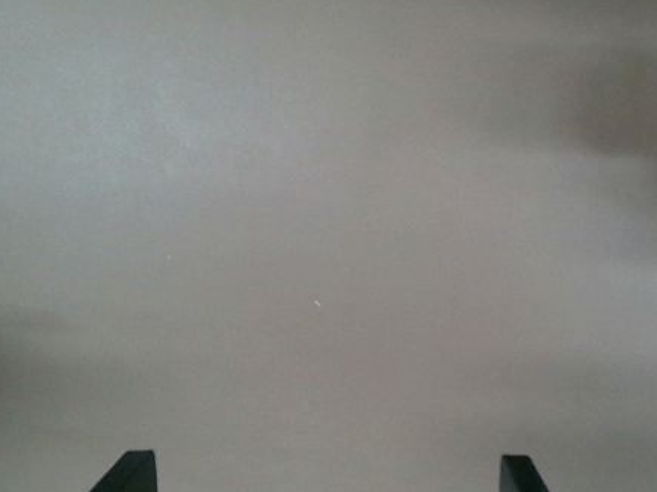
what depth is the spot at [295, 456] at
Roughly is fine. 57 centimetres.
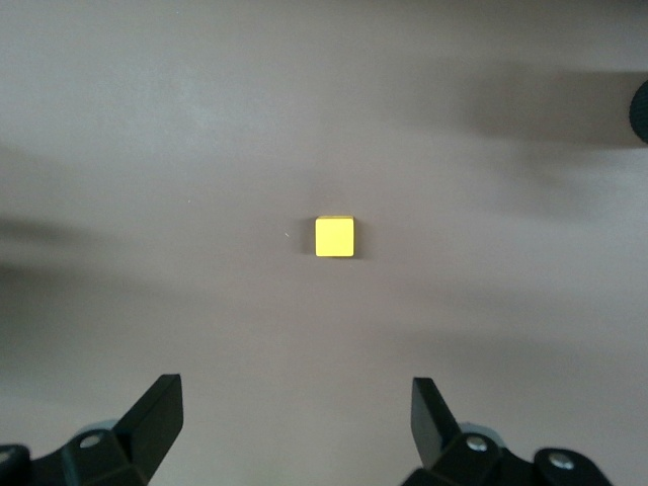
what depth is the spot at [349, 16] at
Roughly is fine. 52 centimetres.
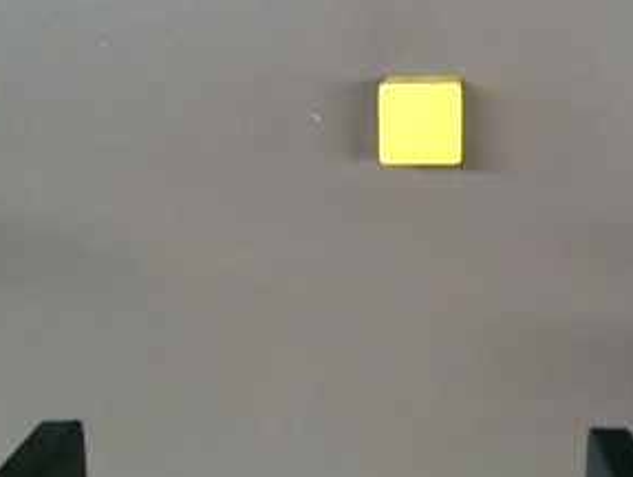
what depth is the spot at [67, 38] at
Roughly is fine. 57 centimetres.
